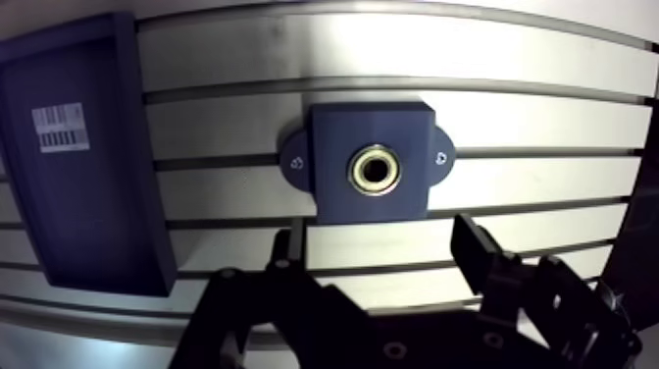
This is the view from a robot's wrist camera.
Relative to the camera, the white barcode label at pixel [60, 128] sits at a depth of two hundred twenty-nine millimetres.
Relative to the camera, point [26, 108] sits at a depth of two hundred twenty millimetres.
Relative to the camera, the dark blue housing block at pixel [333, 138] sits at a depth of two hundred twenty-two millimetres.
